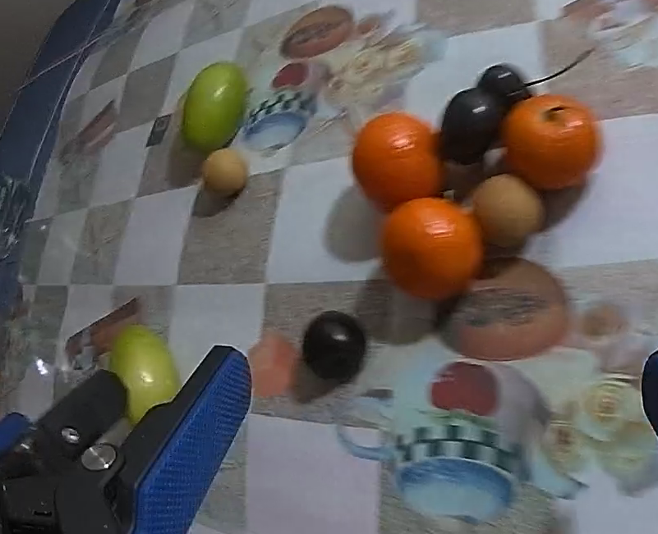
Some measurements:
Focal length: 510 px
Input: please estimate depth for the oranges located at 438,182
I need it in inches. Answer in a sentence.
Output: The camera is separated from the oranges located at 438,182 by 7.3 inches.
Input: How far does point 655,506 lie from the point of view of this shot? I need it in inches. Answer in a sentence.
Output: The distance from the camera to point 655,506 is 4.9 inches.
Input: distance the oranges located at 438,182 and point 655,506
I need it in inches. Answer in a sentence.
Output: The 3D distance between the oranges located at 438,182 and point 655,506 comes to 5.6 inches.
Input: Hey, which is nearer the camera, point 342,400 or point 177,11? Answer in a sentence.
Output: Out of point 342,400 and point 177,11, closest to the camera is point 342,400.
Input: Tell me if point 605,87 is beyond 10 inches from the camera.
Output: no
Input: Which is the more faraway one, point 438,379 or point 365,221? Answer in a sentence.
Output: Of point 438,379 and point 365,221, the one sitting further away is point 365,221.
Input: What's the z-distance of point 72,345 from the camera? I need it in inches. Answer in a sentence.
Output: The camera sees point 72,345 at a depth of 12.6 inches.
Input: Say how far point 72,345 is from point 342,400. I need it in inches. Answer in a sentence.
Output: The estimated distance from point 342,400 to point 72,345 is 8.8 inches.
